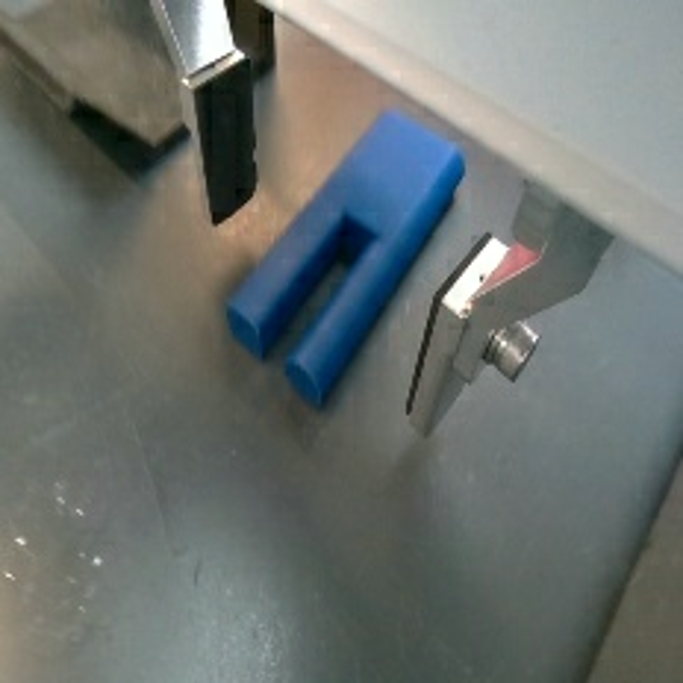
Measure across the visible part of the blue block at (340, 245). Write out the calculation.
Physical size ≈ 3.9 cm
Edge pixels: (298, 218), (396, 283)
Apparent size = √((396 - 298)² + (283 - 218)²) = 118 px
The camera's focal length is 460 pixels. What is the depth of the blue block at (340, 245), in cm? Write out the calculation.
Depth = focal length × physical size / apparent size = 460 × 3.9 / 118 = 15.2 cm
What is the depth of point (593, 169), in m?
0.061
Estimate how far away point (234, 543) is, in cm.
13.3
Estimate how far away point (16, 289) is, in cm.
17.3
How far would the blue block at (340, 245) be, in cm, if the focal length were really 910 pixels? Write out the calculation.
Depth = focal length × physical size / apparent size = 910 × 3.9 / 118 = 30.1 cm
